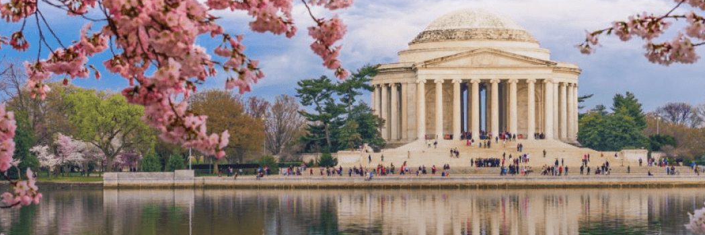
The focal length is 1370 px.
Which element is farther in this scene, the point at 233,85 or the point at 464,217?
the point at 464,217

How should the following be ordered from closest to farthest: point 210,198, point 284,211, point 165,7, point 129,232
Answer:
1. point 165,7
2. point 129,232
3. point 284,211
4. point 210,198

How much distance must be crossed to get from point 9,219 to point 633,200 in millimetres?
29427

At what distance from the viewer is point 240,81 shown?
9.19 metres

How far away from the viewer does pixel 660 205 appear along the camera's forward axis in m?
62.3

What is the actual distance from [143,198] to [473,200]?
18.0 m

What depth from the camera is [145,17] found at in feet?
25.1

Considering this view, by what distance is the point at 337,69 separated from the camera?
10.9 meters

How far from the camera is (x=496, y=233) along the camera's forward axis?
152 feet

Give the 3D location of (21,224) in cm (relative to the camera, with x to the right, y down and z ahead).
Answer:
(-1294, 419, 5394)

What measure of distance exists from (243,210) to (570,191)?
2394cm

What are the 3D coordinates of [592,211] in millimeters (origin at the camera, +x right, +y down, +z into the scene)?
(10144, 3973, 57834)

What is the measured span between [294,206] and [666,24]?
54.3 m

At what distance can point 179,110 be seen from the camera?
26.5ft

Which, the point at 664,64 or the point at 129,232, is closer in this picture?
the point at 664,64

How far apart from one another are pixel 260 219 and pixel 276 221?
47.7 inches

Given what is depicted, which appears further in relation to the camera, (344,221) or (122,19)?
(344,221)

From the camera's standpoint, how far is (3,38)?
34.8 ft

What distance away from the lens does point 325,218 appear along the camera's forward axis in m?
54.9

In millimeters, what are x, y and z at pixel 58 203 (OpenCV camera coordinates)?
(-14683, 4272, 68903)

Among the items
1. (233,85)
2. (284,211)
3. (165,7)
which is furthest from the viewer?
(284,211)

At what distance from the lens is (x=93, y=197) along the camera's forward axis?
247 ft

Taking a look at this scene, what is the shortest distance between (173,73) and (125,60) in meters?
0.85
